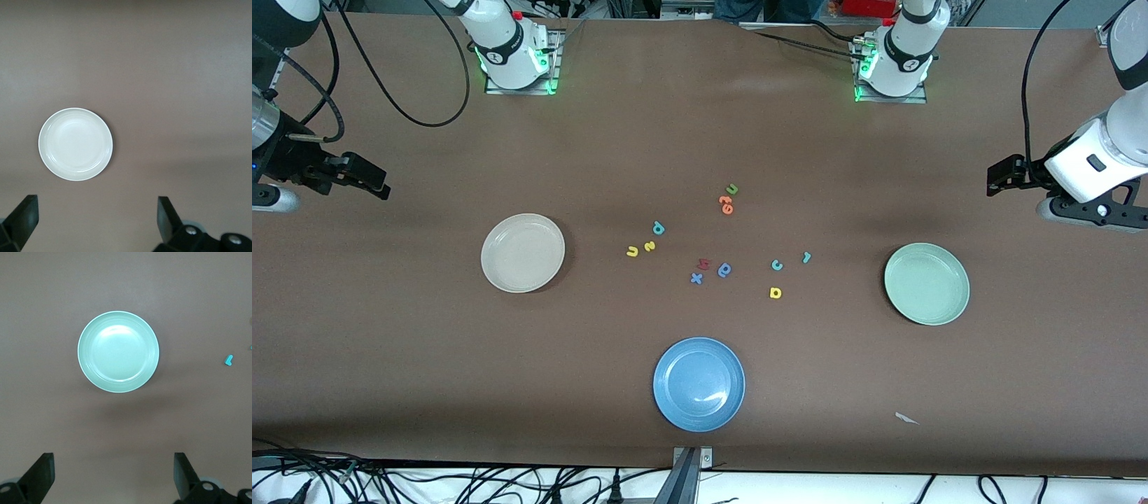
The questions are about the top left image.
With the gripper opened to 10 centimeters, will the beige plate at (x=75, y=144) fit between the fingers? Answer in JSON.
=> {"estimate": false}
